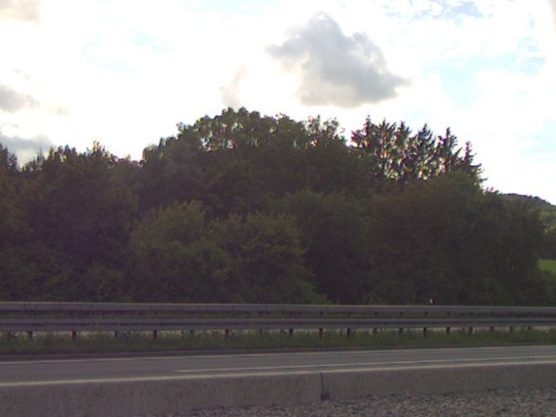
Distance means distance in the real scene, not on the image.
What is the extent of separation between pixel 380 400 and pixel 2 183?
37854mm

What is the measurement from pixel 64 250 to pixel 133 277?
393 centimetres

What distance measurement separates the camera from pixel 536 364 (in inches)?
343

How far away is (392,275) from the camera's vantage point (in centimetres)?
5917

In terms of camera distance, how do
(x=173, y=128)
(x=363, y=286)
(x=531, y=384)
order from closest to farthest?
(x=531, y=384)
(x=363, y=286)
(x=173, y=128)

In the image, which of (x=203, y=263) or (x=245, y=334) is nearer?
(x=245, y=334)

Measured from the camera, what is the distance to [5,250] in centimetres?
3941

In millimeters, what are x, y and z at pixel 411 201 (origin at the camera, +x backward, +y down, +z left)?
(-61908, -377, -9013)

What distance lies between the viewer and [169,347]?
22924 millimetres

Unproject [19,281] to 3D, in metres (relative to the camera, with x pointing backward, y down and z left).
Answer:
(-39.24, 3.32, 12.50)

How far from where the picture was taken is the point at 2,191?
41041 mm

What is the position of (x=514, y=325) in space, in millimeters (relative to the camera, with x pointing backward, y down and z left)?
(-34773, 4421, -8929)

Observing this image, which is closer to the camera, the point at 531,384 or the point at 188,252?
the point at 531,384

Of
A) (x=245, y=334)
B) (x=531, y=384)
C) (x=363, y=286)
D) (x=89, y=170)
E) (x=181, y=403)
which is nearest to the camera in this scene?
(x=181, y=403)

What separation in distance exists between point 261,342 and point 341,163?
54866mm

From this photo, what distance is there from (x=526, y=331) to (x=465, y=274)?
90.8 feet

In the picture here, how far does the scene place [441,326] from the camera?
107 feet

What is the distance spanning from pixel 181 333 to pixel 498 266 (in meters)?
49.7

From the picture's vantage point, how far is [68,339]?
20907 mm

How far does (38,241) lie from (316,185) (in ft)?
100

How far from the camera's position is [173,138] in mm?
73083

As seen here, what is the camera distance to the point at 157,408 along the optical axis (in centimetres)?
553

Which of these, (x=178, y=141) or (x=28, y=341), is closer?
(x=28, y=341)
